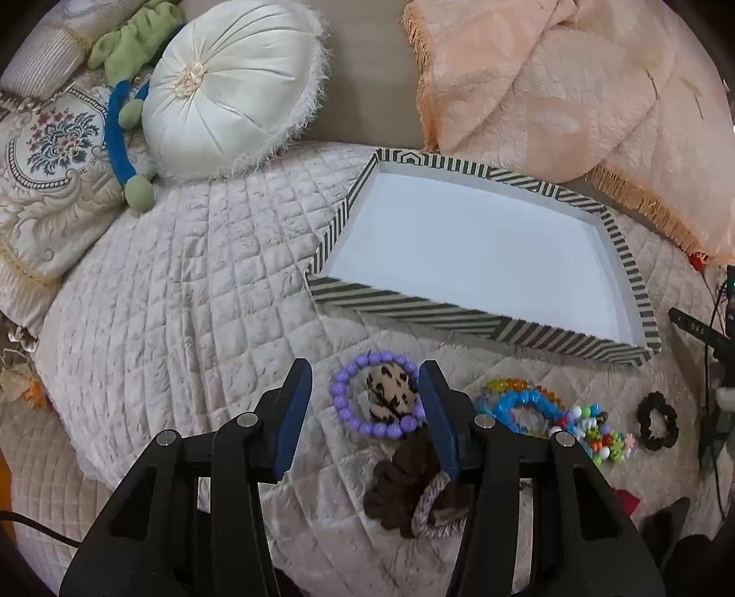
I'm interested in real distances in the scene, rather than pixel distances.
**Could you work out the distance between the point at (171, 113) and the point at (419, 173)?**
Somewhere around 16.7 inches.

**please estimate depth for the point at (171, 113)**
Looks like 12.4 inches.

**Range to the point at (167, 132)?**
Roughly 12.9 inches from the viewpoint.

**Along the viewing direction, how far away is the point at (477, 326)?**
Depth: 7.7 inches.

**Please identify which of the point at (509, 440) and the point at (188, 101) is nearest the camera.**
The point at (509, 440) is the nearer one.

